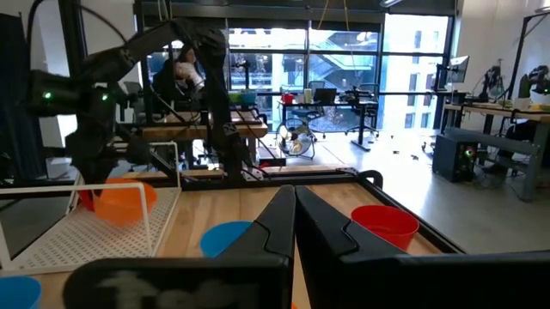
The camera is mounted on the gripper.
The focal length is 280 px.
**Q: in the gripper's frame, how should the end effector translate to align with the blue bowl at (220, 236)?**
103 mm to the left and 249 mm down, then it's aligned.

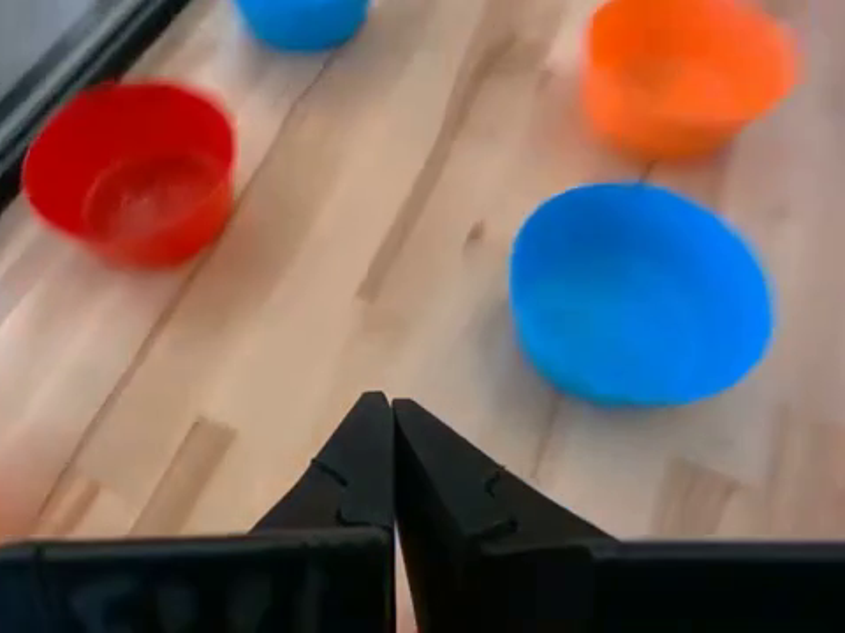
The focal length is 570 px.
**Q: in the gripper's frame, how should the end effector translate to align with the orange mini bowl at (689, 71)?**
204 mm to the right and 84 mm up, then it's aligned.

